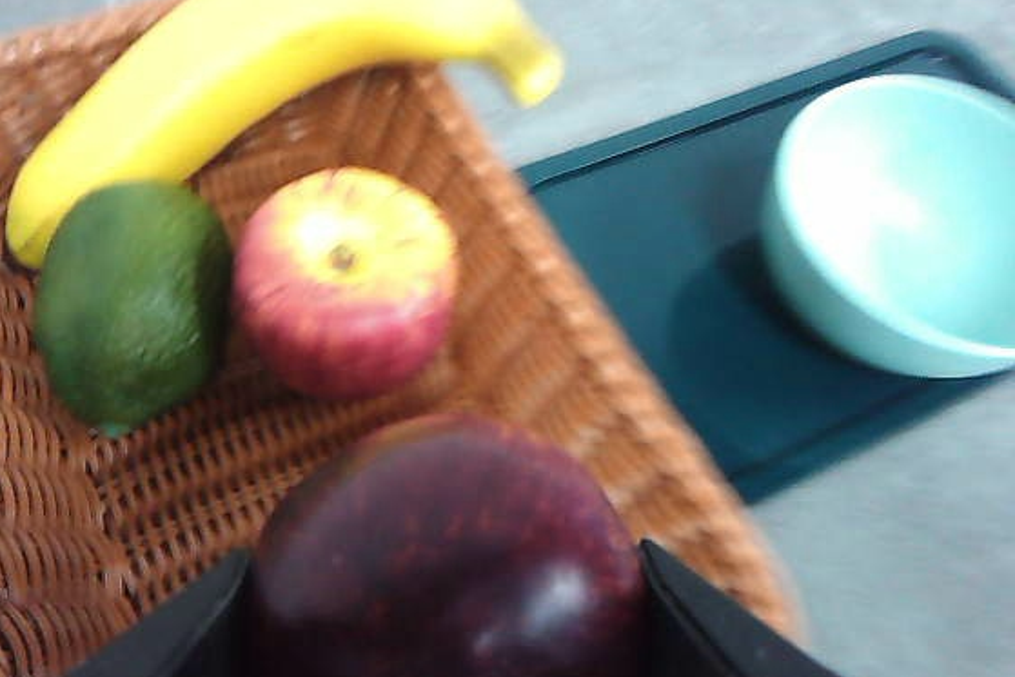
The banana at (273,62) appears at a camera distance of 0.27 m.
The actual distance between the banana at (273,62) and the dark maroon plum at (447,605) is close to 0.22 m.
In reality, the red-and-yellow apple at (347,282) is 0.07 m wide.
